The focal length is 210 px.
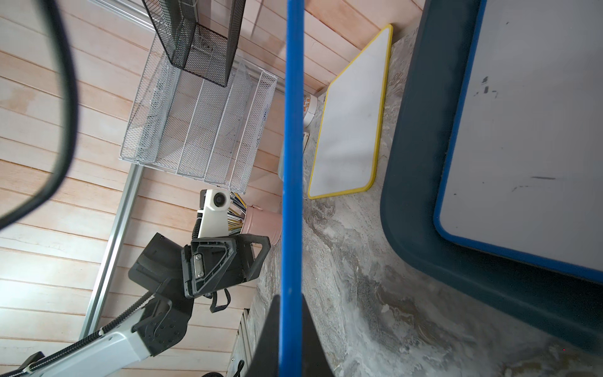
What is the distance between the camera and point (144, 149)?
0.508m

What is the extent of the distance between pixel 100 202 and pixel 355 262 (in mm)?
681

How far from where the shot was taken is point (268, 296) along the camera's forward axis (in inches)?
23.20

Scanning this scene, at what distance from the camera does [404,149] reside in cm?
19.9

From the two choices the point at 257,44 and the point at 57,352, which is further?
the point at 257,44

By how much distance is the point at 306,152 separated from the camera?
2.030ft

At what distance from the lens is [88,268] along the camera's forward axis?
0.589 m

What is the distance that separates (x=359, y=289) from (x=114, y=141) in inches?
27.19

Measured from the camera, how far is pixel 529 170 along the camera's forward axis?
0.146m

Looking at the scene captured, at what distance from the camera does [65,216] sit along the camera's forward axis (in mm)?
562

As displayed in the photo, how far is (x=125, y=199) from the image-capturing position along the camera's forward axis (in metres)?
0.590

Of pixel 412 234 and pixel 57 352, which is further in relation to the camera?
pixel 57 352

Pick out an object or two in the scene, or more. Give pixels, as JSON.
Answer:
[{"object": "blue strip", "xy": [294, 163]}]

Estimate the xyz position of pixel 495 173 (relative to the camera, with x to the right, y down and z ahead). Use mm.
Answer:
(161, -9, 163)

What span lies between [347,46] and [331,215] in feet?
1.165

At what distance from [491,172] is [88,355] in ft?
1.669

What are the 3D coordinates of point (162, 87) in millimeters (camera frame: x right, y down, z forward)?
(-307, -222, 511)

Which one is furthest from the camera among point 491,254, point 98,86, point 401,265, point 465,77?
point 98,86
